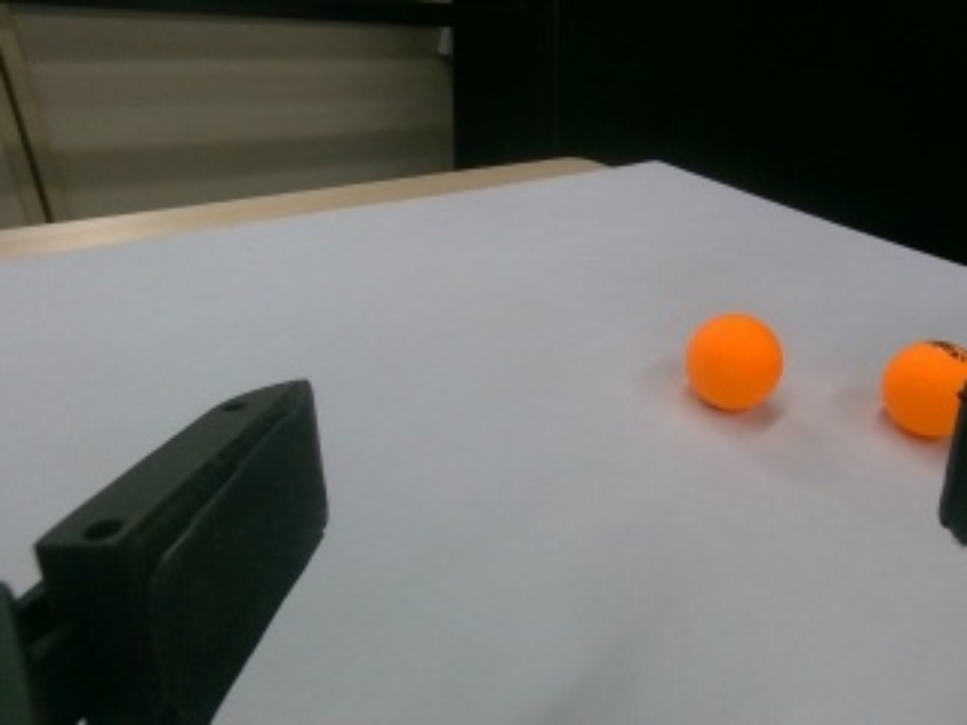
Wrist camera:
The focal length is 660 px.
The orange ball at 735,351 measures 4 cm across.
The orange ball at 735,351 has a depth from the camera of 26 cm.
